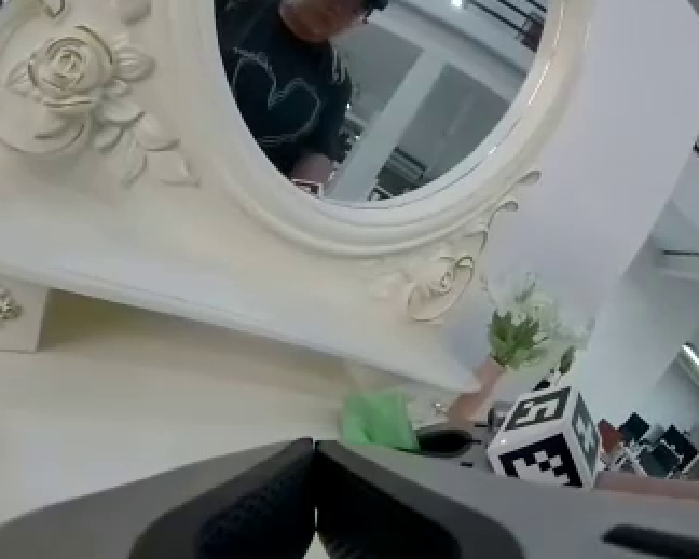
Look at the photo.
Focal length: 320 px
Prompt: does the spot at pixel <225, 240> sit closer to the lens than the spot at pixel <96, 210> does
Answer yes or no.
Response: No.

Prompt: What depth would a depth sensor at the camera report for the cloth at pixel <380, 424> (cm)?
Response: 32 cm.

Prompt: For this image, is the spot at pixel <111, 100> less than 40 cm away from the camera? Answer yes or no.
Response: Yes.

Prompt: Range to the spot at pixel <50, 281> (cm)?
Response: 14 cm.

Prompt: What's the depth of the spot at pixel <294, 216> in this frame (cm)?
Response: 33 cm.

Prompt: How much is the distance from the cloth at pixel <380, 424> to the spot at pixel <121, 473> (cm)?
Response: 24 cm.

